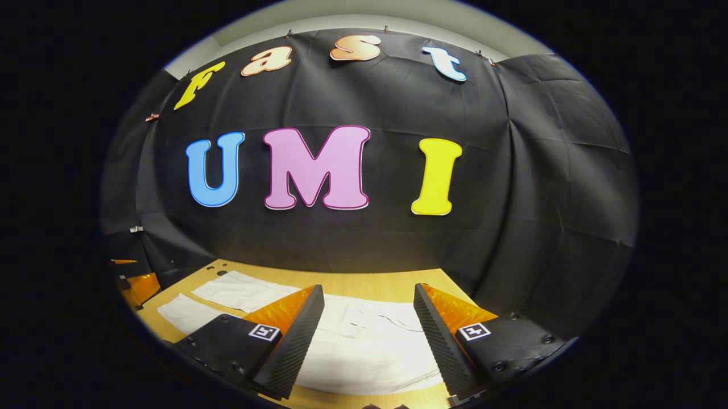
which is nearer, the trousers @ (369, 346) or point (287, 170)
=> trousers @ (369, 346)
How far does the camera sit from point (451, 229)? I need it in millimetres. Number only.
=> 655
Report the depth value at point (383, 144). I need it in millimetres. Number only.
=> 536
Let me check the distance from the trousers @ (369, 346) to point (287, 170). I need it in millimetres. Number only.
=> 603
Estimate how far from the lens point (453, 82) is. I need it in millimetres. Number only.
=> 483
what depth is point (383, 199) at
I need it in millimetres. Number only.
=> 590
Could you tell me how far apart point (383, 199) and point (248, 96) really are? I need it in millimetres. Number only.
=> 668
